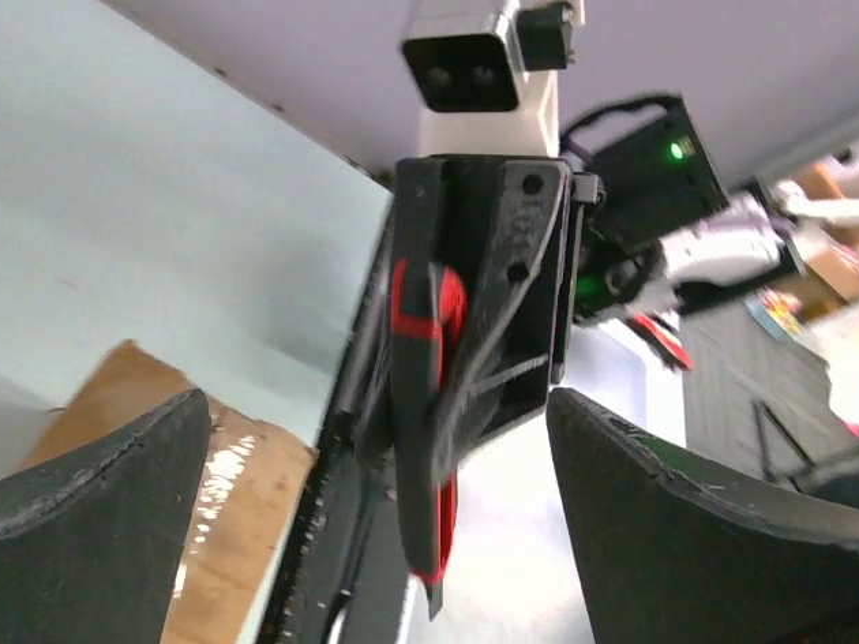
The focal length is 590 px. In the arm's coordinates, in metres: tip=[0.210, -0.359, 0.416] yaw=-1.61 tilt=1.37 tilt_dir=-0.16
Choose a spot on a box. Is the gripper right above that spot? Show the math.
Box: pixel (261, 460)
Spot straight below the gripper: (116, 543)
Gap right in the image ≈ 0.038 m
Gap up in the image ≈ 0.028 m
Image right, in the arm's axes = (cos(yaw), sin(yaw)) = (cos(-1.61), sin(-1.61)) = (-0.039, -0.999)
Image up, in the arm's axes = (-sin(yaw), cos(yaw)) = (0.999, -0.039)
Move = gap right * image right + gap up * image up = 0.038 * (-0.039, -0.999) + 0.028 * (0.999, -0.039) = (0.026, -0.039) m
Target = tip + move = (0.210, -0.359) + (0.026, -0.039) = (0.236, -0.398) m
Distance to move = sqrt(0.026^2 + (-0.039)^2) = 0.047 m
Lined up (within 0.02 m)? 0.047 >= 0.02, so no
